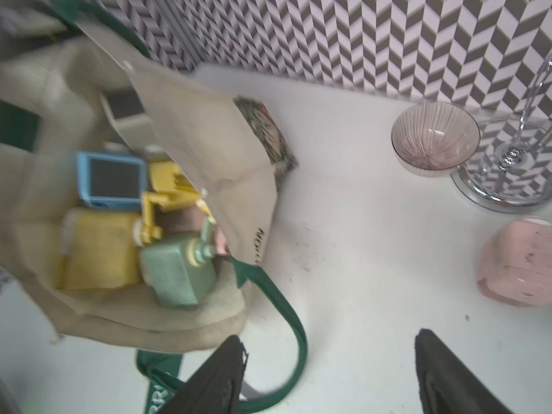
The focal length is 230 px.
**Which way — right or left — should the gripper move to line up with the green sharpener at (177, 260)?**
Left.

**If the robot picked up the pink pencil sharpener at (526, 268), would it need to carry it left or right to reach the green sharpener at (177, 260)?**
Left.

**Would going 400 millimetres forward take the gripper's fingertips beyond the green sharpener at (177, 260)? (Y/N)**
Y.

